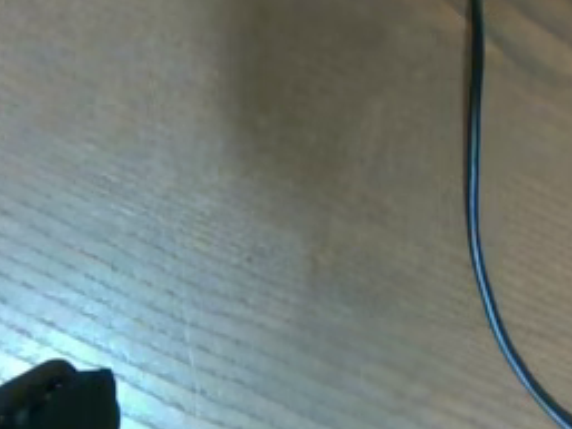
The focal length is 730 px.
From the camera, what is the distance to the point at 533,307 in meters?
0.285

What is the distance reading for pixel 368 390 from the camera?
0.922ft

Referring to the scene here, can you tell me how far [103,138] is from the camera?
0.269 meters

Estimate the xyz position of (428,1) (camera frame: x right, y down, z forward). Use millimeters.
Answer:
(56, -84, 275)

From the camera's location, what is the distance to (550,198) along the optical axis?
0.929ft

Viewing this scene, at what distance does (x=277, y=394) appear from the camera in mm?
278

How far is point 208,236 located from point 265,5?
0.088m

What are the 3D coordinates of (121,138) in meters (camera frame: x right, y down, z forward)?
(-0.056, -0.027, 0.269)

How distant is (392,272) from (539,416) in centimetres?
8.6

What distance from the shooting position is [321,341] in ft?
0.914

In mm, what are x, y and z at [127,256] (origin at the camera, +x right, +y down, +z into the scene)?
(-53, 14, 272)

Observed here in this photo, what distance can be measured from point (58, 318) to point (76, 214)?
36mm

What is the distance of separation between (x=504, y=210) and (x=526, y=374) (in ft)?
0.220

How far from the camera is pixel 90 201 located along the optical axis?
0.884 feet

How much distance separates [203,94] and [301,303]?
0.278ft

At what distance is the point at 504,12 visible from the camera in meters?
0.278

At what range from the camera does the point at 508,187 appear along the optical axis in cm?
28.2

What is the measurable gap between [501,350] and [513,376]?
1.3 centimetres
